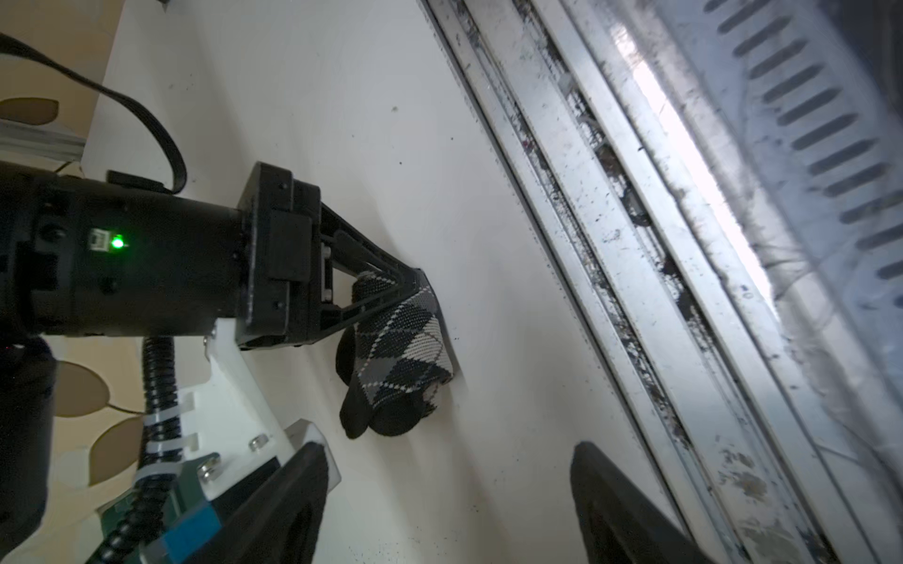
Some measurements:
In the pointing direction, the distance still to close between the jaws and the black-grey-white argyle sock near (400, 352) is 8.4 cm.
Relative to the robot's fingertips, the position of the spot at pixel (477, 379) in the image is higher.
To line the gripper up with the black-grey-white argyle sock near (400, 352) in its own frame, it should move 2.8 cm to the left and 2.8 cm down.
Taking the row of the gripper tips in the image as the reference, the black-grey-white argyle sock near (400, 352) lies above it.
